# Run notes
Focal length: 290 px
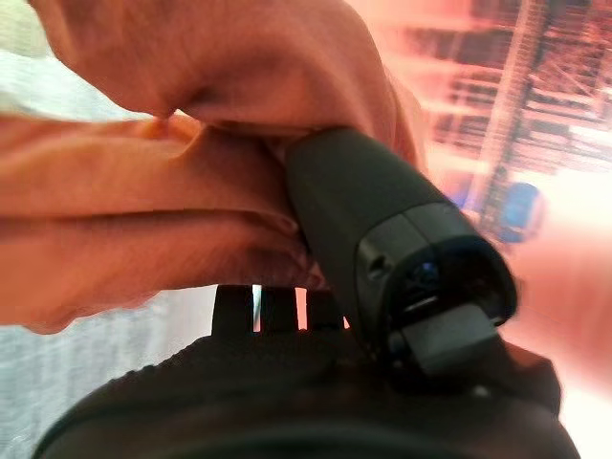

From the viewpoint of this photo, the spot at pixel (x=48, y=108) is 696 mm away.
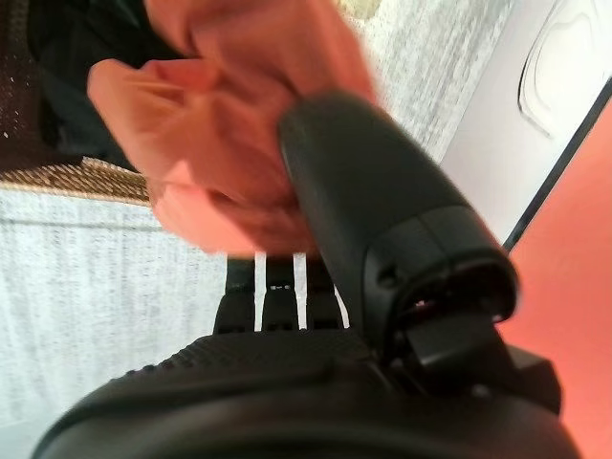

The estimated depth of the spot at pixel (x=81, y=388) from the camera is 829 mm.
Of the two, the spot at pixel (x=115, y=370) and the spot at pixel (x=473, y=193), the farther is the spot at pixel (x=473, y=193).
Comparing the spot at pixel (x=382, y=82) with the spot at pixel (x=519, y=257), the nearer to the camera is the spot at pixel (x=382, y=82).
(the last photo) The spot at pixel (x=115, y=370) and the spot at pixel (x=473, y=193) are 1665 mm apart.
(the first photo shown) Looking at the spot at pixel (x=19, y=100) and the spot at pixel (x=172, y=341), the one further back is the spot at pixel (x=172, y=341).
